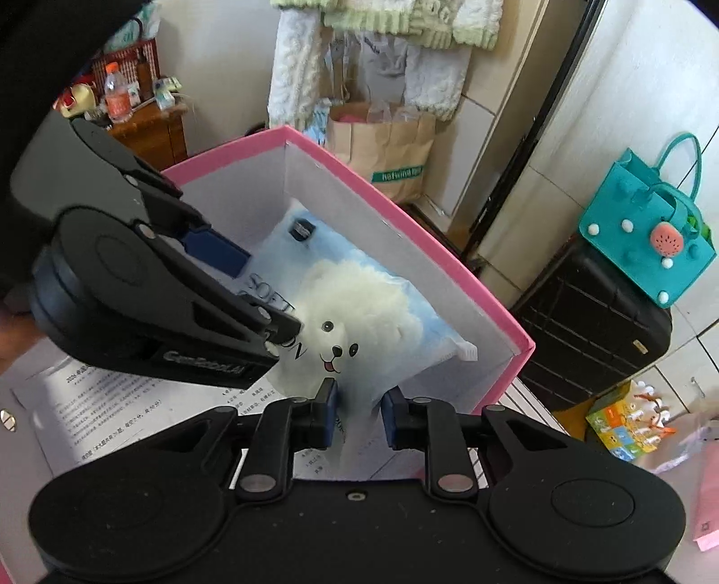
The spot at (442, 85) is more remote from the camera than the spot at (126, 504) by 29.3 in.
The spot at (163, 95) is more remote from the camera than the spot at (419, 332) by 20.3 in.
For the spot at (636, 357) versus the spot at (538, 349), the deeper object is the spot at (538, 349).
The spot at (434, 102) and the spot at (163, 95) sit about 30.6 in from each other.
